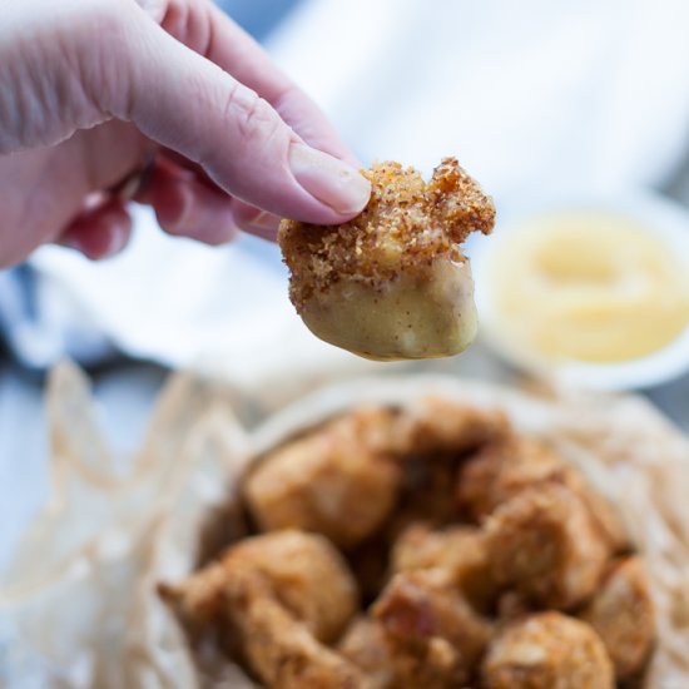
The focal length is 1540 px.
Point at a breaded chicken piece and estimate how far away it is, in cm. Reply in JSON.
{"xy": [393, 266], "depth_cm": 27.8}
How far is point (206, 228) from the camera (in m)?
0.372
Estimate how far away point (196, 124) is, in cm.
27.6
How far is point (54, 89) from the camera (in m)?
0.277
